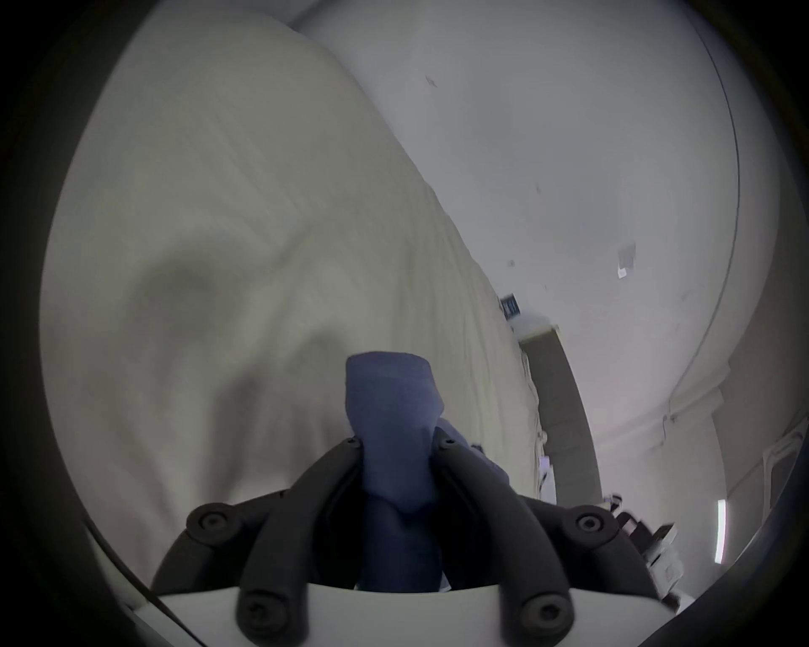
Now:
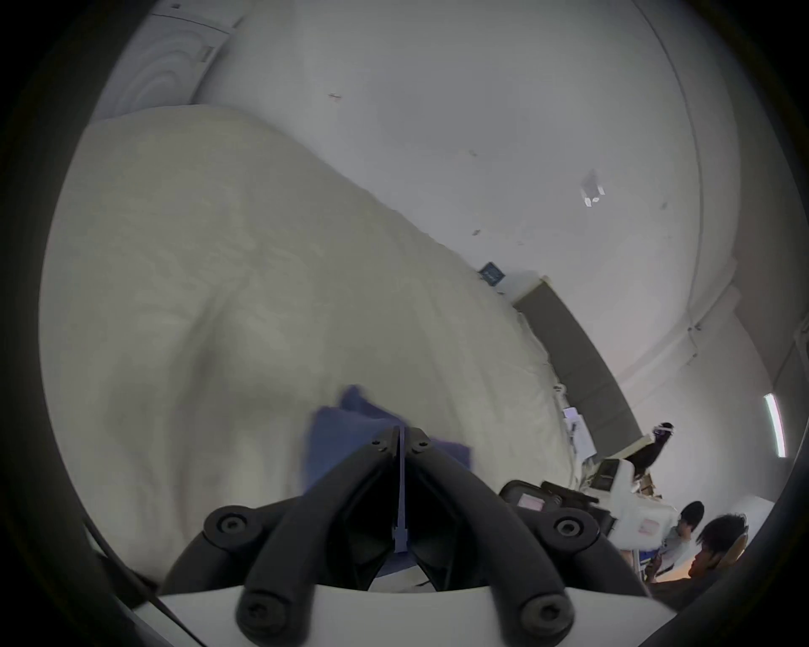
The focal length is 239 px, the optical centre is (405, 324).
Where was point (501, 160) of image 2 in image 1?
[559, 205]
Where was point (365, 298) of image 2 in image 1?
[426, 295]
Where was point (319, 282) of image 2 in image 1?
[392, 261]
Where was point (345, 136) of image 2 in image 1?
[425, 126]
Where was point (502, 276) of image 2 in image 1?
[517, 312]
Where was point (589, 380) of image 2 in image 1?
[570, 437]
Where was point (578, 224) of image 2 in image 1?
[604, 288]
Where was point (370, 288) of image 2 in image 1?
[430, 286]
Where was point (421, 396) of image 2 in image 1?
[455, 413]
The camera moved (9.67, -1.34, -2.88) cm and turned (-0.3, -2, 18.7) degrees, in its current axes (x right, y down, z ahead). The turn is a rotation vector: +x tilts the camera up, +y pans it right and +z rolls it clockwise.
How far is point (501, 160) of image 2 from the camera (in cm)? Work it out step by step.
In image 1: (559, 205)
Lens distortion: too large to triangulate
Depth ≈ 94.9 cm
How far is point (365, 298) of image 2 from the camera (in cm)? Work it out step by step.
In image 1: (426, 295)
Lens distortion: small
Without the rotation = (426, 295) rotated by (0.3, 2, -18.7) degrees = (424, 287)
Shift in x = 424 − 365 = 59 px
Pixels from centre = 424 − 405 = 19 px
Depth = (focal length × move right − pixels from centre × move ahead) ÷ shift = (239 × 9.67 − 19 × (-2.88)) ÷ 59 = (2311.13 − (-54.72)) ÷ 59 = 2365.85 ÷ 59 = 40.1 cm
